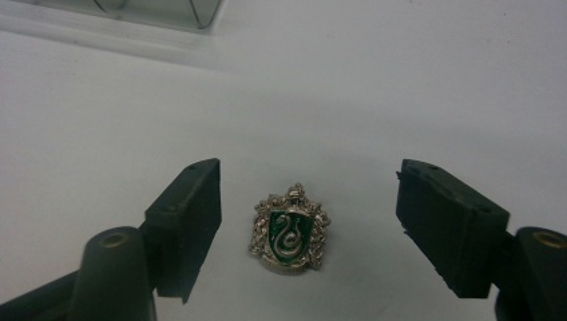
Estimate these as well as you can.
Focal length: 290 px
**Can you estimate how wide the crest-shaped badge actually is?**
around 30 mm

**Along the viewing direction, how far away is the crest-shaped badge?**
around 126 mm

